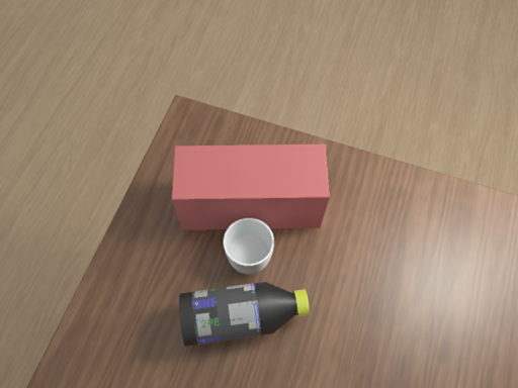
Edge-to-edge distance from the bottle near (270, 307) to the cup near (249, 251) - 1.8 centimetres
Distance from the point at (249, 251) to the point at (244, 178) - 10.9 centimetres
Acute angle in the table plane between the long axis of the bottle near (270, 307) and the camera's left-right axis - 8 deg
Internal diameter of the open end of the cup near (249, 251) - 5.7 centimetres
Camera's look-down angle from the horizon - 65 deg
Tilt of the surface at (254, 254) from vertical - 90 deg
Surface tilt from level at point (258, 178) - 0 deg
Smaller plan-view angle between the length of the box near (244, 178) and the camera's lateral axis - 1 deg
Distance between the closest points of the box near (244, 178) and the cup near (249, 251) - 0.5 centimetres
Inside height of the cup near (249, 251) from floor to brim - 4.4 centimetres
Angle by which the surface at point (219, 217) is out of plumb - 0 deg
